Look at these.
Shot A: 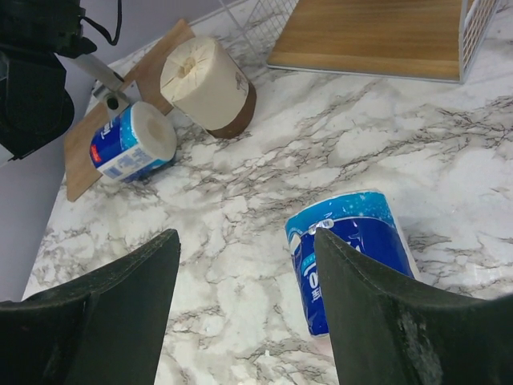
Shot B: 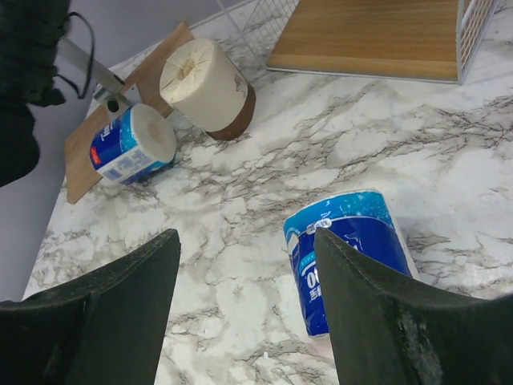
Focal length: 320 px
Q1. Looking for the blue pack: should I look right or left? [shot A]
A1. right

